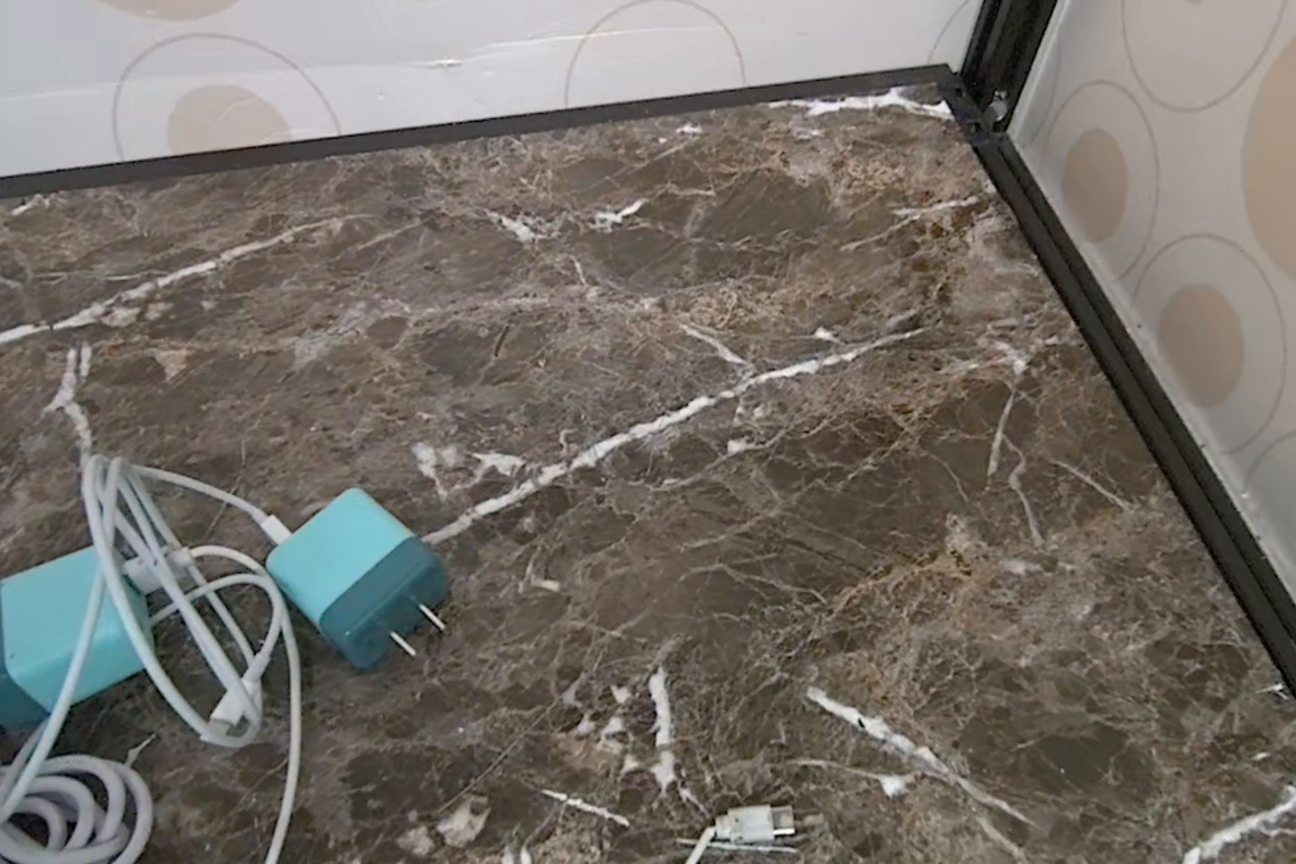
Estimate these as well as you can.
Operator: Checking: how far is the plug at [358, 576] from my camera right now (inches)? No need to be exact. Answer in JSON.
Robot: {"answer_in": 12}
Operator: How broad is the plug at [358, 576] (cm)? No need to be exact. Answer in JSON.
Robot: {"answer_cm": 5}
